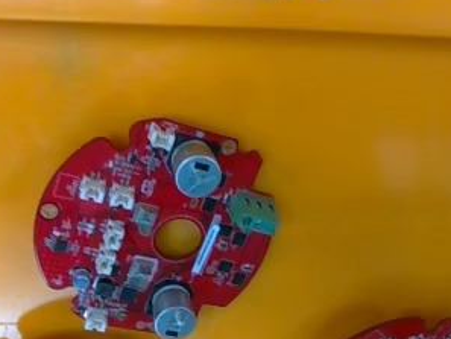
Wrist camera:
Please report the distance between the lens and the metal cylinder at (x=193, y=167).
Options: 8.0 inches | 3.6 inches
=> 8.0 inches
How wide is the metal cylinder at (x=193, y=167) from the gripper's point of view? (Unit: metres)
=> 0.016 metres
